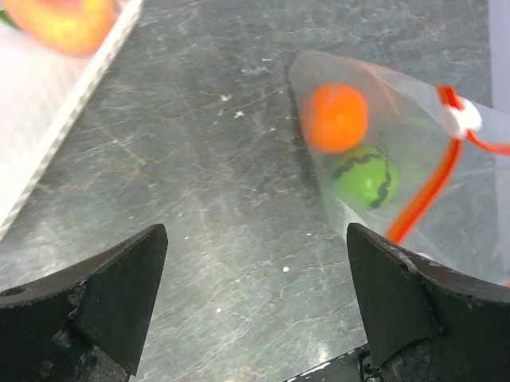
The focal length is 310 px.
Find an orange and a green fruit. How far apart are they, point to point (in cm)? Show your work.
Orange: pixel (335, 111), depth ≈ 41.4 cm
Green fruit: pixel (363, 174), depth ≈ 44.5 cm
Gap across the image ≈ 9.6 cm
Depth gap = 44.5 - 41.4 = 3.1 cm
Straight-line distance = √(gap across the image² + depth gap²) = √(9.6² + 3.1²) = 10.1 cm
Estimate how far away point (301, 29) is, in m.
0.39
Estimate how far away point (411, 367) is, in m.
0.09
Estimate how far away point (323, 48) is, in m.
0.41
